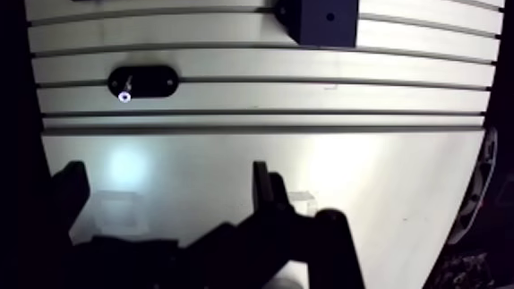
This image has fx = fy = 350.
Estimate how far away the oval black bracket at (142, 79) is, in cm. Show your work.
Real size ≈ 4.5 cm
Opposite edges: (142, 66), (143, 98)
Size in the image = √((143 - 142)² + (98 - 66)²) = 32 px
Depth = focal length · real size / size in the image = 350 · 4.5 / 32 = 49.2 cm
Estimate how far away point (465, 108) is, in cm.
51.6
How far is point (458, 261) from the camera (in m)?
1.907
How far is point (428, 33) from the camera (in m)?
0.462
